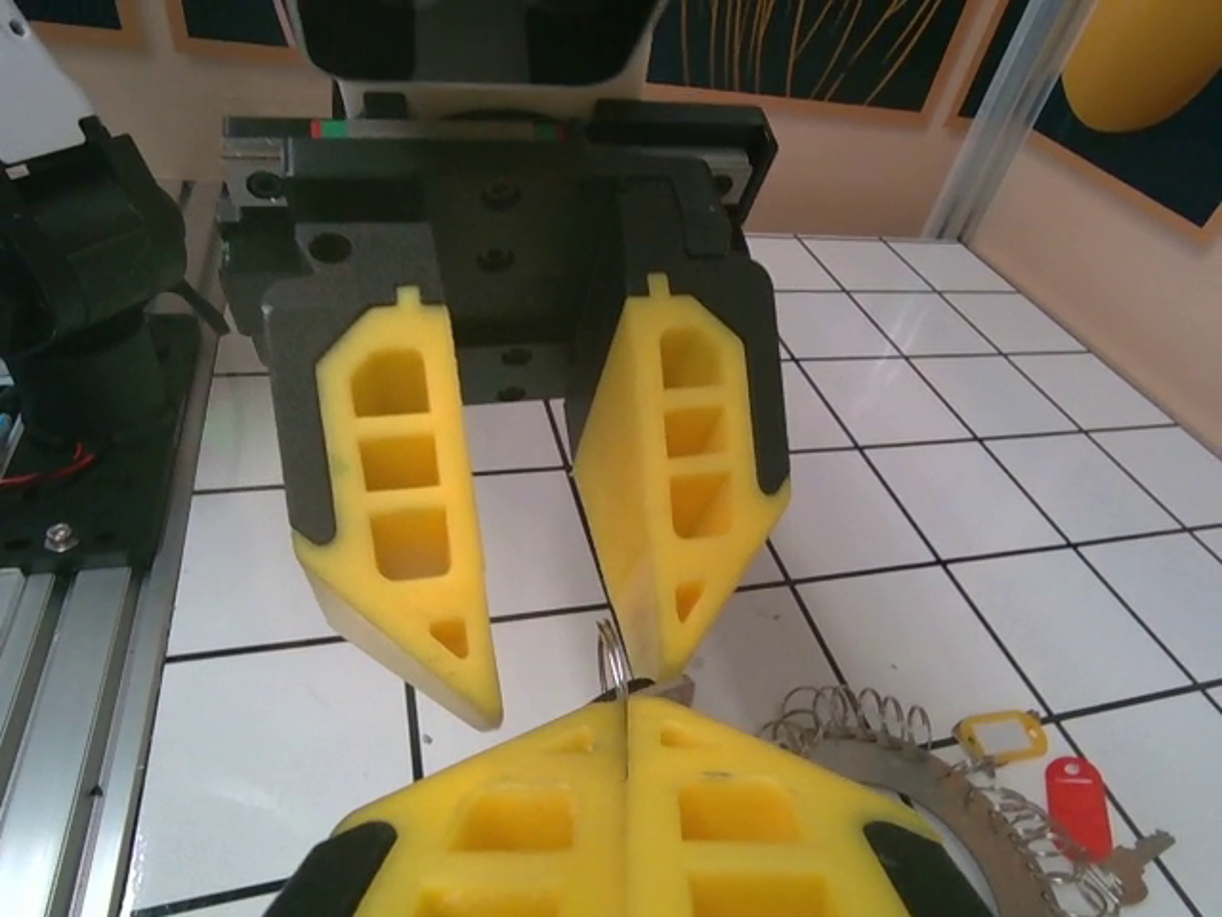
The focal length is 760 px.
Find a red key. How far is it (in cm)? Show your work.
Position in the image: (1075, 782)
Edges: (1070, 756), (1084, 847)
Apparent size = √((1084 - 1070)² + (847 - 756)²) = 92 px
Real size ≈ 4.0 cm
Depth = focal length × real size / apparent size = 760 × 4.0 / 92 = 33.0 cm
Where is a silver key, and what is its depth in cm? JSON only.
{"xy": [1127, 860], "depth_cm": 31.7}
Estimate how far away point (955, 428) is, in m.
0.539
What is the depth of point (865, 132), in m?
0.753
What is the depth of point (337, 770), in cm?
29.3
